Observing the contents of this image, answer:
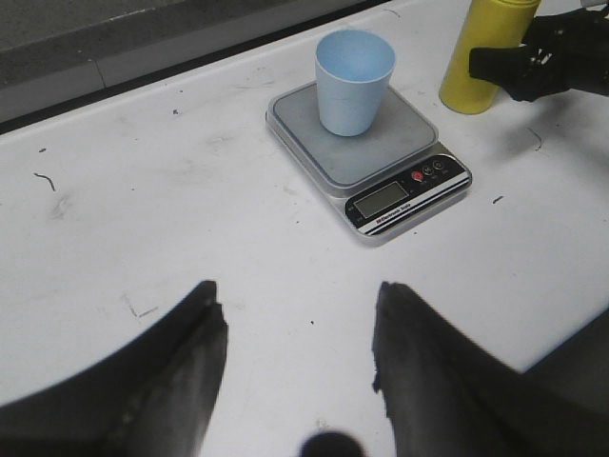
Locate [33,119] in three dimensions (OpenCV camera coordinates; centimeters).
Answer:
(-30.8, -10.0, 53.4)

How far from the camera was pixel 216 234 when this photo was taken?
1.493ft

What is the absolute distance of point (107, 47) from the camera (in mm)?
511

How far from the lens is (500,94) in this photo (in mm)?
589

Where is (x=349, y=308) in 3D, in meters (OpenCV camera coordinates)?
(0.039, 0.090, 0.415)

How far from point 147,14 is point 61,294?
11.86 inches

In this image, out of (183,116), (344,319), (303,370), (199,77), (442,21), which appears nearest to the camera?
(303,370)

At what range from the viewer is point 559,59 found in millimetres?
419

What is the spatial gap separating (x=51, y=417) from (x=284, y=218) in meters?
0.407

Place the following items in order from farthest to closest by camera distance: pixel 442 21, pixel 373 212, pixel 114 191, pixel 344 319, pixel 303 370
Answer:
pixel 442 21 > pixel 114 191 > pixel 373 212 > pixel 344 319 > pixel 303 370

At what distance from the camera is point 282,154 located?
51.8 centimetres

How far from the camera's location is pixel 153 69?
0.574 metres

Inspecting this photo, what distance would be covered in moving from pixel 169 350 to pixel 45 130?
527 millimetres

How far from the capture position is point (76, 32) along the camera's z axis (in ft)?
1.574

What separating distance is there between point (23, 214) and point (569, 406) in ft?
1.652

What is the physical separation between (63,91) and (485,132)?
0.486m

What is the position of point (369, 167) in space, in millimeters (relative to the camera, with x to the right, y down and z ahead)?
(64, -40, 464)

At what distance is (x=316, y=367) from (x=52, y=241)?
274 mm

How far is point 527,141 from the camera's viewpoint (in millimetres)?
543

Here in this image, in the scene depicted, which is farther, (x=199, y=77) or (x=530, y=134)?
(x=199, y=77)

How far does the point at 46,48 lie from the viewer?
47.5cm

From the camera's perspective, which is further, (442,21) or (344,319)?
(442,21)

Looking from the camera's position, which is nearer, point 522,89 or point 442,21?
point 522,89
